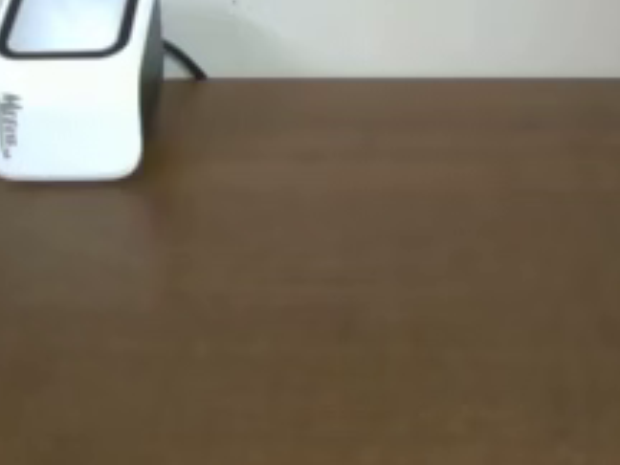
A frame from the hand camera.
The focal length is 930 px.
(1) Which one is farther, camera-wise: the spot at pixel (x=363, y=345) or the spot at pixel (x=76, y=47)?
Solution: the spot at pixel (x=76, y=47)
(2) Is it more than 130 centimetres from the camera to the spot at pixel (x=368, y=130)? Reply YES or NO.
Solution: NO
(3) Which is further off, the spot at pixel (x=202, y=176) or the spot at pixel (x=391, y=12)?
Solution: the spot at pixel (x=391, y=12)
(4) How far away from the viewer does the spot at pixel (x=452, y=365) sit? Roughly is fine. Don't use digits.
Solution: thirty-eight centimetres
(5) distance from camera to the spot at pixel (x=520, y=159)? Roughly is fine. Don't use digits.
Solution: fifty-two centimetres
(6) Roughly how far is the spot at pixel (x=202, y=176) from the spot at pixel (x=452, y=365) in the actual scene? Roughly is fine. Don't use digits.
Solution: twenty centimetres
